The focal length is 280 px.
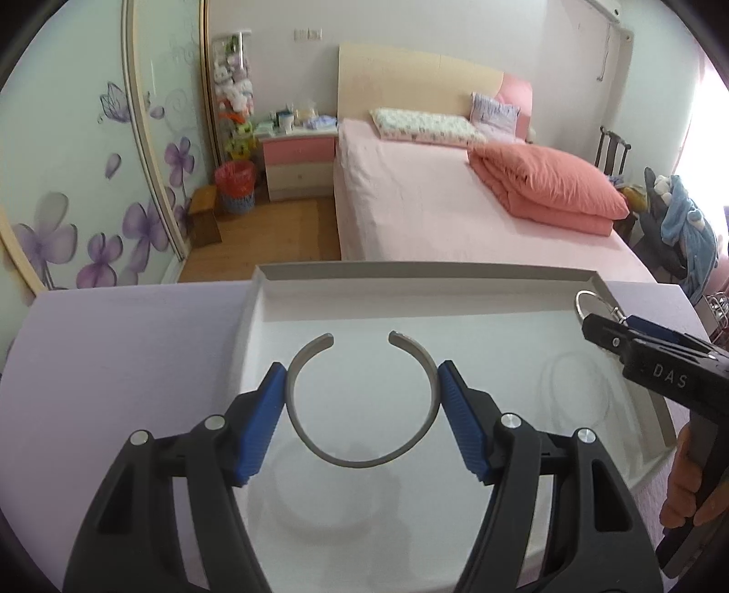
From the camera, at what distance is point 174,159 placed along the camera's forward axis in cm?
107.1

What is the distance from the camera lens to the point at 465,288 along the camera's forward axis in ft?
0.705

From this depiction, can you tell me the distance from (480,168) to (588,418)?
1280 millimetres

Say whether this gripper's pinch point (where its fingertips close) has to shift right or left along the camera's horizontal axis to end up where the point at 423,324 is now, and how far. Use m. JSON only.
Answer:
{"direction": "right", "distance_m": 0.044}

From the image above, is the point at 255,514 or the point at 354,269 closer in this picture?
the point at 255,514

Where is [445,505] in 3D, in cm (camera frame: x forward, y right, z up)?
(11.9, 4.6, -11.5)

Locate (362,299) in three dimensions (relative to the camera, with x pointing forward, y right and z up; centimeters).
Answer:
(20.7, 0.0, -0.1)

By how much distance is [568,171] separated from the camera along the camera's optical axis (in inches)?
32.35

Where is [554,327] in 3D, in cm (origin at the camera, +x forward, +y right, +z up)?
(20.6, 16.9, -2.6)

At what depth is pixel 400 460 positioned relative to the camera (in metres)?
0.137

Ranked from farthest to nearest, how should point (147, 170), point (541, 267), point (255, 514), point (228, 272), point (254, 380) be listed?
point (228, 272), point (147, 170), point (541, 267), point (254, 380), point (255, 514)

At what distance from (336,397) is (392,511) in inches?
3.01

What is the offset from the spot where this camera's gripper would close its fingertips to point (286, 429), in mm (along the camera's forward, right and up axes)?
(15, -44, -41)

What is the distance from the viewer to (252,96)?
4.427 ft

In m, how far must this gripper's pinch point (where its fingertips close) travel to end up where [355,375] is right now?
0.045

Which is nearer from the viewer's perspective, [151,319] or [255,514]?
[255,514]

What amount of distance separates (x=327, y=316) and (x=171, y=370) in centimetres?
12.5

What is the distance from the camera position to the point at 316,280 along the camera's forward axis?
200mm

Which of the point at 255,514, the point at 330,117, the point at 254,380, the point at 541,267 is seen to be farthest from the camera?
the point at 330,117

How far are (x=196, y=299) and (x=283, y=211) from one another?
1.533 m

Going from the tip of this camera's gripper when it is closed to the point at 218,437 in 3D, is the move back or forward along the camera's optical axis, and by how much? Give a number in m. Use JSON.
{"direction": "back", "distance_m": 0.067}

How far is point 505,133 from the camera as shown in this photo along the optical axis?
152.9 centimetres

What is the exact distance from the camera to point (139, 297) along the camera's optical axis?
0.663 feet

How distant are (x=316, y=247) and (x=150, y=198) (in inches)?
34.68

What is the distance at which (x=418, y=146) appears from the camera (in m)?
1.320

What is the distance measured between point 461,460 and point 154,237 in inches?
55.05

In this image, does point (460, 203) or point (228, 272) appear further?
point (228, 272)
